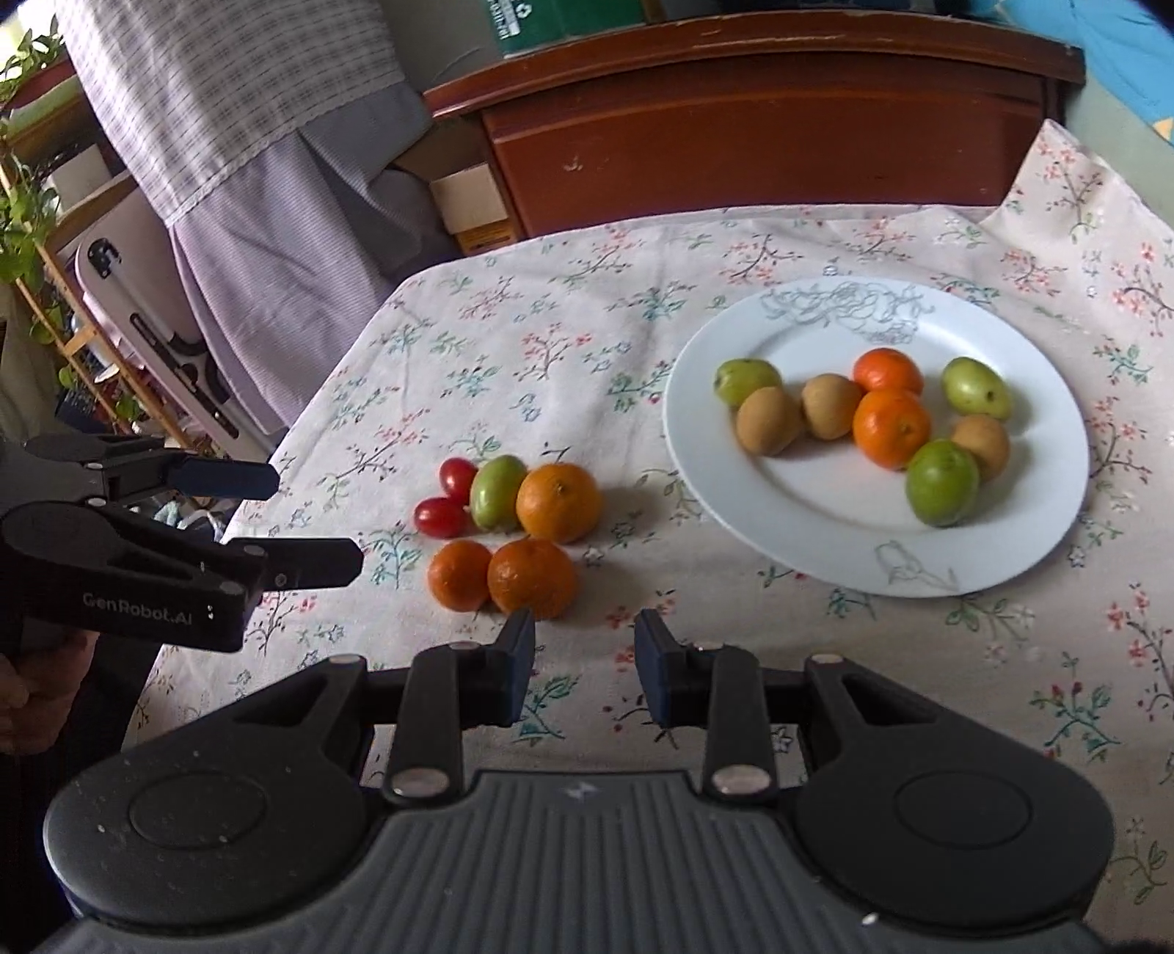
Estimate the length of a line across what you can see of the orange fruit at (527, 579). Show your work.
Real size ≈ 3.3 cm
Opposite edges: (488, 579), (577, 579)
Size in the image = 577 − 488 = 89 px
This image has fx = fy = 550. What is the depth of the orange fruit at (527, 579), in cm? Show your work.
Distance from the camera = focal length × real size / size in the image = 550 × 3.3 / 89 = 20.4 cm
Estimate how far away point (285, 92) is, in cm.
40.6
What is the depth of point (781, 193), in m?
0.343
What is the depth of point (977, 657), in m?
0.145
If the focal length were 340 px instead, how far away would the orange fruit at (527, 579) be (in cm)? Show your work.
Distance from the camera = focal length × real size / size in the image = 340 × 3.3 / 89 = 12.6 cm
